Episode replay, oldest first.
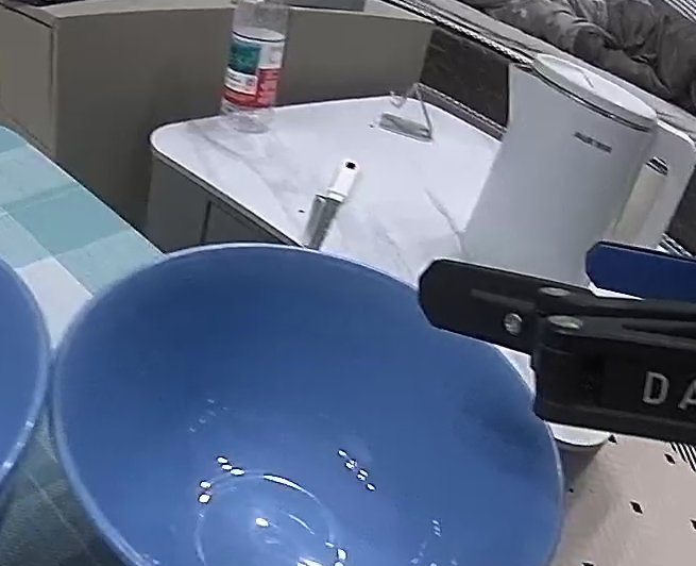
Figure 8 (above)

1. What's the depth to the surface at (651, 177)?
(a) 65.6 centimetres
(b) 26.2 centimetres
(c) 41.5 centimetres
a
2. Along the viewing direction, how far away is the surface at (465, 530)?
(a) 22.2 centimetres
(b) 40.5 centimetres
a
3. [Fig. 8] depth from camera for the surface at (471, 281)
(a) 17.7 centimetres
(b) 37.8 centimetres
a
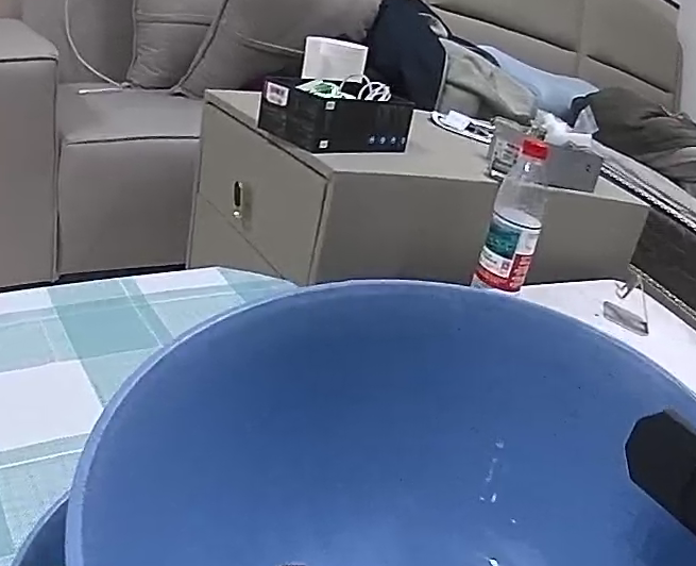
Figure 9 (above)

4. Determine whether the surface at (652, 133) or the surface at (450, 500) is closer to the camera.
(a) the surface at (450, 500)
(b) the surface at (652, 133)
a
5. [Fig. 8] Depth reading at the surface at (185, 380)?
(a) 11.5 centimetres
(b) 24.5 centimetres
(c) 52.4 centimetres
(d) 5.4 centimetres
b
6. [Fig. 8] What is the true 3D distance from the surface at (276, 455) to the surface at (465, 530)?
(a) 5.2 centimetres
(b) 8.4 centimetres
b
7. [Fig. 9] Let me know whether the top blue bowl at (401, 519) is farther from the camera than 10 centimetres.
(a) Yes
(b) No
a
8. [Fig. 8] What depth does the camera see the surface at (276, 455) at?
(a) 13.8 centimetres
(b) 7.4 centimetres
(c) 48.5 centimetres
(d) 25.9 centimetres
d
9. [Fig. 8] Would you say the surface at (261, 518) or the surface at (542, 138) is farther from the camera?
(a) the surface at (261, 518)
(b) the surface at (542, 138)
b
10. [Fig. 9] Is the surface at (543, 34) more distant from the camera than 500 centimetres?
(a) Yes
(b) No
b
